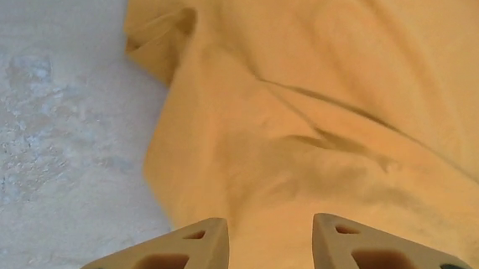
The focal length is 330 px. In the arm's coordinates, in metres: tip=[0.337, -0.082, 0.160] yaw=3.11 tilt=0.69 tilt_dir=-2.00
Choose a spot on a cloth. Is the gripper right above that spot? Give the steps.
Cloth: at (344, 55)
Going straight down, the gripper lands at: (205, 193)
Gap right in the image: about 0.110 m
Gap up in the image: about 0.110 m
Image right, in the arm's axes = (cos(yaw), sin(yaw)) = (cos(3.11), sin(3.11)) = (-1.000, 0.032)
Image up, in the arm's axes = (-sin(yaw), cos(yaw)) = (-0.032, -1.000)
Move = gap right * image right + gap up * image up = 0.110 * (-1.000, 0.032) + 0.110 * (-0.032, -1.000) = (-0.114, -0.106) m
New position = tip + move = (0.337, -0.082) + (-0.114, -0.106) = (0.223, -0.188) m
Distance to move = sqrt((-0.114)^2 + (-0.106)^2) = 0.156 m
Lined up (within 0.02 m)? 0.156 >= 0.02, so no
